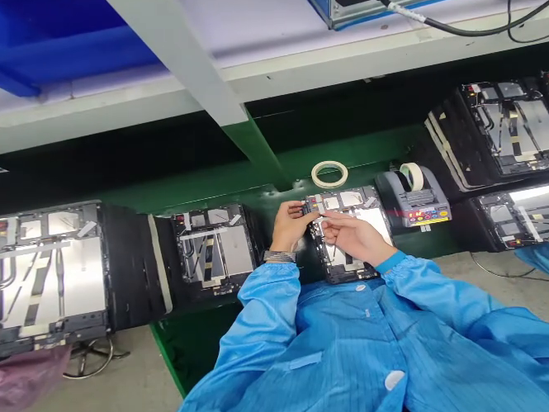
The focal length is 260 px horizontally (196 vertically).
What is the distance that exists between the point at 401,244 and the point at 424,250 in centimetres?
6.3

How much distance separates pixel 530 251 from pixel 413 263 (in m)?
0.886

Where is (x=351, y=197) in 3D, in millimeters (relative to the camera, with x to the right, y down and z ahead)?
(162, -24, 528)

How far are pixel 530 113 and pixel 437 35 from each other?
292 millimetres

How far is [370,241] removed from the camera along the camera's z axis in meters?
0.414

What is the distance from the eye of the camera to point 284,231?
0.486m

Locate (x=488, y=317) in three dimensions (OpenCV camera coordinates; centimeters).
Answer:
(28.7, 19.9, 29.7)

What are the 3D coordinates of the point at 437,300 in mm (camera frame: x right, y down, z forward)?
(237, 184, 336)

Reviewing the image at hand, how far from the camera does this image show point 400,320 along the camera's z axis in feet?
0.892

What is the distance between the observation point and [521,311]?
11.77 inches

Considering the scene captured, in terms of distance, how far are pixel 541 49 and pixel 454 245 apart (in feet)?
3.360

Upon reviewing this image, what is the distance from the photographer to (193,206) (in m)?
0.810

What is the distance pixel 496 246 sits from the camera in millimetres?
448

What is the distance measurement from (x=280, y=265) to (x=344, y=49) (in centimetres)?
42.5

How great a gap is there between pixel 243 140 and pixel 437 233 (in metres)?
0.577

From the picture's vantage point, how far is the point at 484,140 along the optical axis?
0.395 m

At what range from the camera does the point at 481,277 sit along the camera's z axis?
1177 mm

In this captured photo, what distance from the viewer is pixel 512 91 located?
0.408 meters
